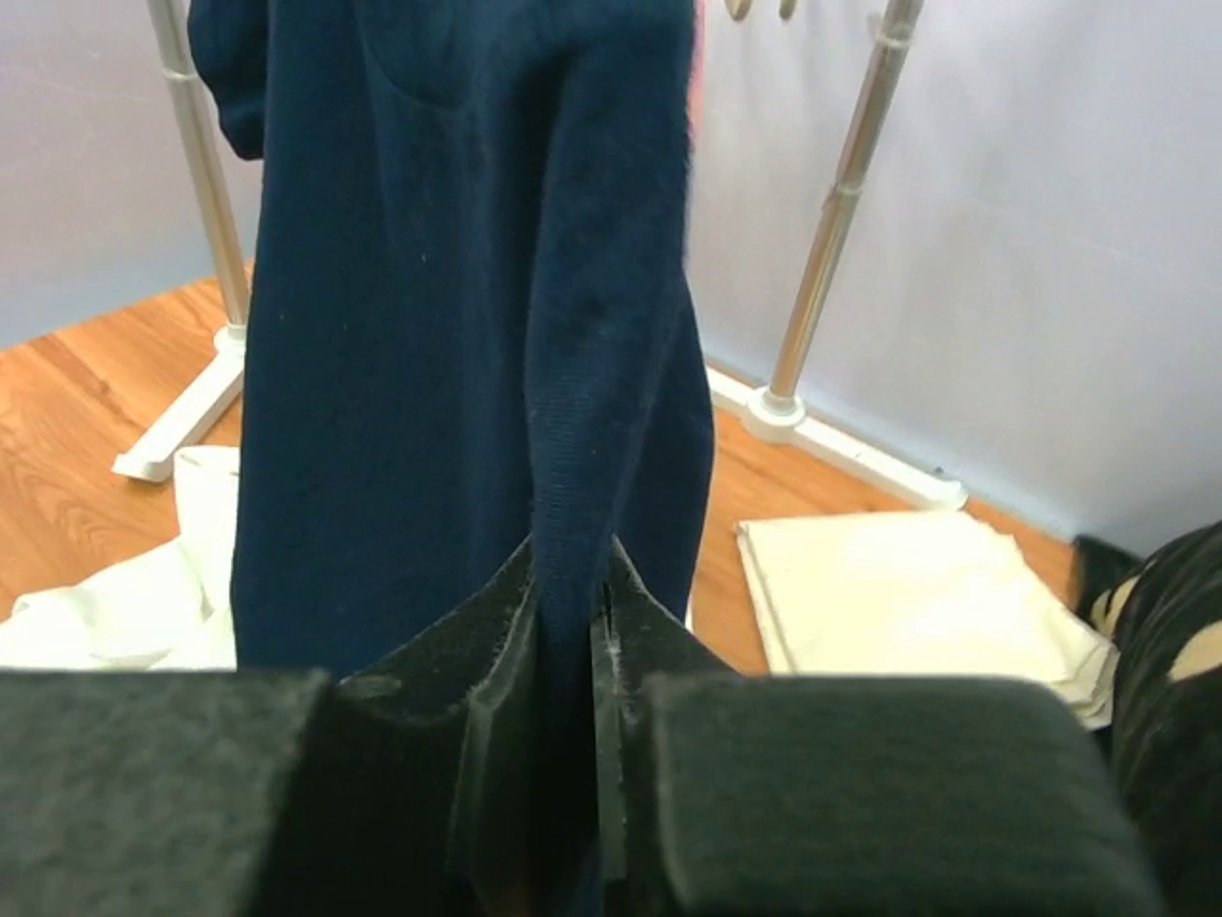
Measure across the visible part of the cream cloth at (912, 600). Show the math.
True span ≈ 24.9 cm
Edge pixels: (747, 572), (1092, 631)
Span in pixels = √((1092 - 747)² + (631 - 572)²) = 350 px
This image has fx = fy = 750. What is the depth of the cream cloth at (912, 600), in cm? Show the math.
Depth = focal length × true span / span in pixels = 750 × 24.9 / 350 = 53.4 cm
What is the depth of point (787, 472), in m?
0.684
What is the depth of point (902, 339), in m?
0.704
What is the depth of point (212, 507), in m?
0.347
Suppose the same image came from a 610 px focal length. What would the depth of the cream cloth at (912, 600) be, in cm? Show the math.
Depth = focal length × true span / span in pixels = 610 × 24.9 / 350 = 43.4 cm
